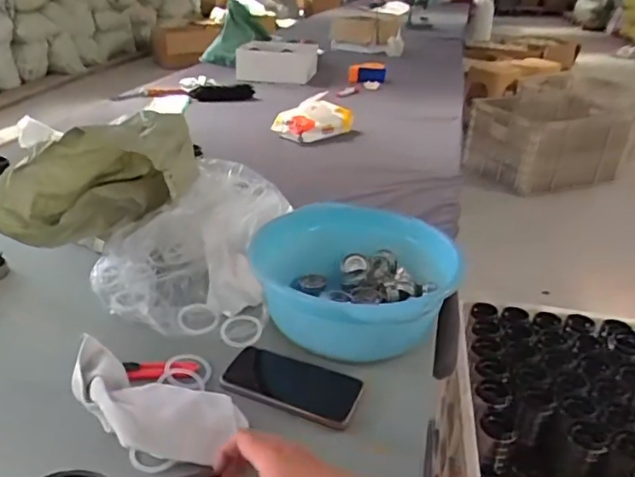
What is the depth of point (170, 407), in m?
0.57
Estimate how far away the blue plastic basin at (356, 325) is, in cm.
77.7
